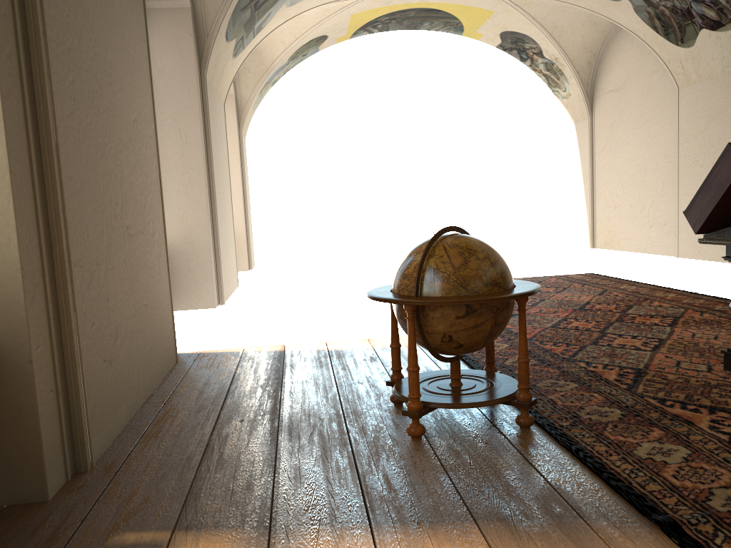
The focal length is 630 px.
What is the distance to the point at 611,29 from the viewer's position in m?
18.5

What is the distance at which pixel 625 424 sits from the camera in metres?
4.35

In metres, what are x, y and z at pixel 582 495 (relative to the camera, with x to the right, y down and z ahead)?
(1.17, 1.12, 3.40)

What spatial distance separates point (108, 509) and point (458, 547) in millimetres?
1967

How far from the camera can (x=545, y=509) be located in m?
3.27

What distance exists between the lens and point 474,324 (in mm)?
4331

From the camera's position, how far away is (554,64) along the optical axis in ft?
66.1

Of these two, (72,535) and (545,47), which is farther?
(545,47)

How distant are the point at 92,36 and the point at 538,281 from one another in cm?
969

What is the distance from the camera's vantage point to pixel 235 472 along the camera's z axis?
13.1 ft

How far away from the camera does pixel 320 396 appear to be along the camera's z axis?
5536 mm

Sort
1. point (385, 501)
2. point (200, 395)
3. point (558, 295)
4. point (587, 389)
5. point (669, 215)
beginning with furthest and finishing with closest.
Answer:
point (669, 215) → point (558, 295) → point (200, 395) → point (587, 389) → point (385, 501)

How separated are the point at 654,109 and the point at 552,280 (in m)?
7.43

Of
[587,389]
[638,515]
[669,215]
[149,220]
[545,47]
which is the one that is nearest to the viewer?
[638,515]

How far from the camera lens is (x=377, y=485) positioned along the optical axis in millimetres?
3677

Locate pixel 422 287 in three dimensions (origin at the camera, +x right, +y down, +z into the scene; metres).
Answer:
(0.40, 0.01, 4.35)

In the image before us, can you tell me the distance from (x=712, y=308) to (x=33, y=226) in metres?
8.24

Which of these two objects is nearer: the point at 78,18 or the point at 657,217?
the point at 78,18

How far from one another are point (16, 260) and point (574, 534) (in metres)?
3.27

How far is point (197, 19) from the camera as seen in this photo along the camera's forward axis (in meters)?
11.1

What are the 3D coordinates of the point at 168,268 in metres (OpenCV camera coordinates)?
(-2.21, -0.20, 7.07)

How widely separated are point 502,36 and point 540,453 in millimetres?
18818

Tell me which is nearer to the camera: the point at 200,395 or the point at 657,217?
the point at 200,395
